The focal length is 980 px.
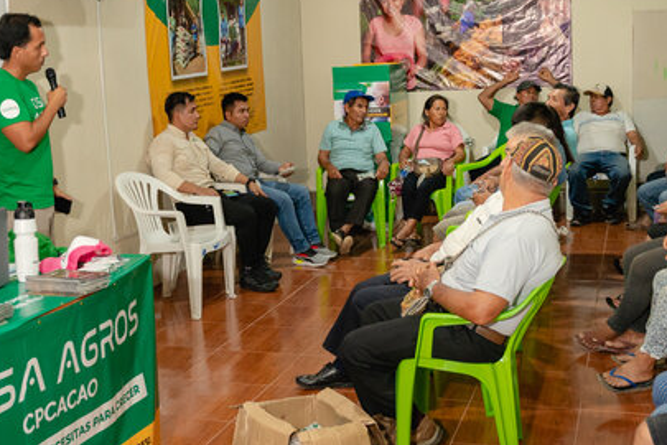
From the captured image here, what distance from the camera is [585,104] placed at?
911cm

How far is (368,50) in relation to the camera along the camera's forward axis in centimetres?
950

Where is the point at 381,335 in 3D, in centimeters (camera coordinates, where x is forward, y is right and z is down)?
(353, 17, 40)

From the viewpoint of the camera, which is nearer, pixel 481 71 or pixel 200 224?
pixel 200 224

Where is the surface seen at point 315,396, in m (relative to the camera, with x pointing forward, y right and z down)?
(3.75, -0.07, 0.66)

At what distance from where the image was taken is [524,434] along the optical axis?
3850mm

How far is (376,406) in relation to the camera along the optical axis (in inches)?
143

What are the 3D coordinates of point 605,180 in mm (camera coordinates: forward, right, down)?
(8259, 2276, -356)

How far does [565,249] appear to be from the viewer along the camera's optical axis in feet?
23.5

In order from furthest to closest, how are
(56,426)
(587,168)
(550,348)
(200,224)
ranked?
(587,168) → (200,224) → (550,348) → (56,426)

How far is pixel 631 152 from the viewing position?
8273 mm

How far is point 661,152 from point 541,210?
6199 mm

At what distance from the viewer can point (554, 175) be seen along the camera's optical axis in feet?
11.4

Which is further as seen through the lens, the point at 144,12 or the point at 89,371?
the point at 144,12

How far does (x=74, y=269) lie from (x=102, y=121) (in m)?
3.09

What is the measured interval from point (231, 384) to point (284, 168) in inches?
116

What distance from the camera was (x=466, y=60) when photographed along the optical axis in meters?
9.31

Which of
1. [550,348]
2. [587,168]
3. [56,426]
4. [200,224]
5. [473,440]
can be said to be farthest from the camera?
[587,168]

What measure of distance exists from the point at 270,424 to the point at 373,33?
661 centimetres

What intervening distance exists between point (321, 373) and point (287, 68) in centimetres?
522

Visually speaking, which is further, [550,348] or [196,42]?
[196,42]

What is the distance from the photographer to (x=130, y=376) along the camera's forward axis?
318 centimetres

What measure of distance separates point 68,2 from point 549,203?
329 centimetres
